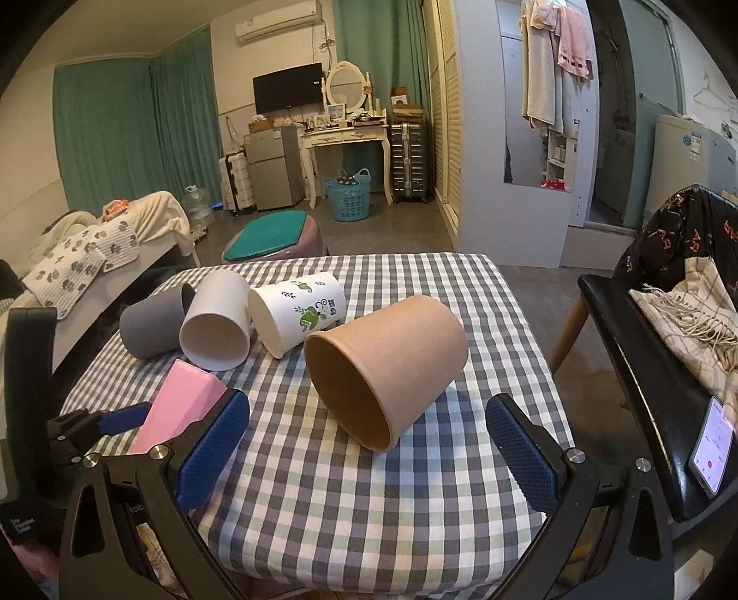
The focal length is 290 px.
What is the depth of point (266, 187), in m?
2.404
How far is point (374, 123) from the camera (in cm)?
194.0
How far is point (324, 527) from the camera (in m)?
0.137
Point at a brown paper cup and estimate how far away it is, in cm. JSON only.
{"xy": [387, 364], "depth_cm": 14.9}
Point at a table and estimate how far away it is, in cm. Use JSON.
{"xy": [369, 507], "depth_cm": 14.8}
